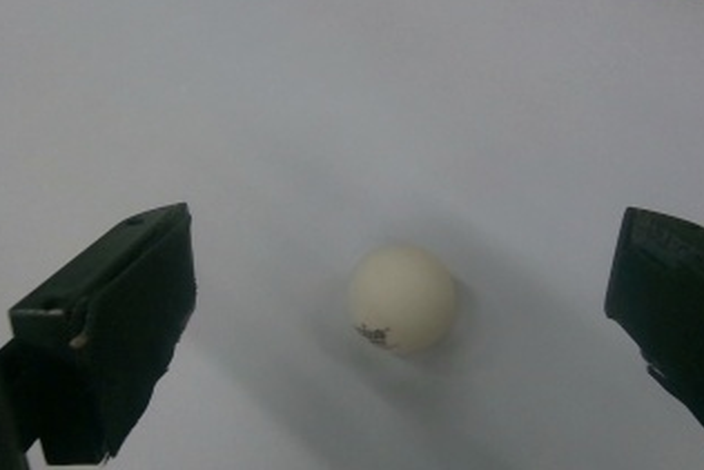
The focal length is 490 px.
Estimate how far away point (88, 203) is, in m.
0.23
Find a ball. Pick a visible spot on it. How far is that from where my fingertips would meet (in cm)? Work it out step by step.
Where the fingertips would meet: at (389, 230), depth ≈ 11.2 cm
Ball: at (399, 299), depth ≈ 16.4 cm
Forward = object depth - fingertip depth = 16.4 - 11.2 = 5.2 cm
Right of the fingertips ≈ 0.8 cm
Down from the fingertips ≈ 2.6 cm
Straight-line distance = √(forward² + right² + down²) = √(5.2² + 0.8² + 2.6²) = 5.9 cm
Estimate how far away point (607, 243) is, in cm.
21.5
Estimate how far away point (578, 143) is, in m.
0.24
